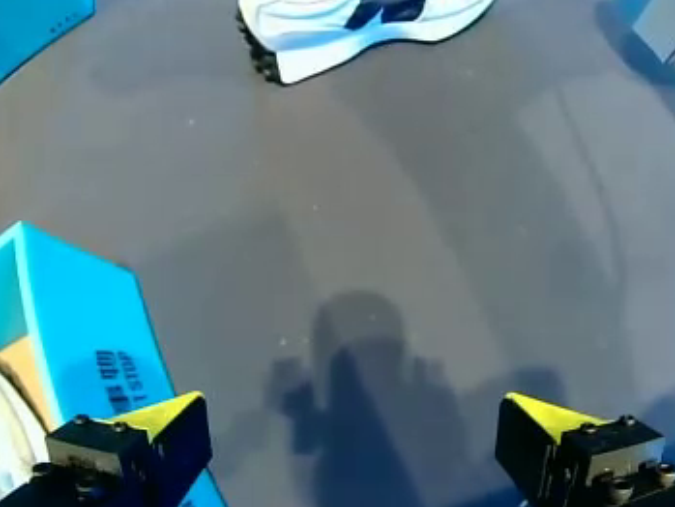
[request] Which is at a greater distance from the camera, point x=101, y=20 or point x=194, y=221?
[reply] Point x=101, y=20, it's more distant.
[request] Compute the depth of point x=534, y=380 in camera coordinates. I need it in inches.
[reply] Around 11.2 inches.
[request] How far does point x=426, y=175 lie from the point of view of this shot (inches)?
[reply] Its depth is about 13.1 inches.
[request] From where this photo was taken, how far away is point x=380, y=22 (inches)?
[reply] Around 13.2 inches.
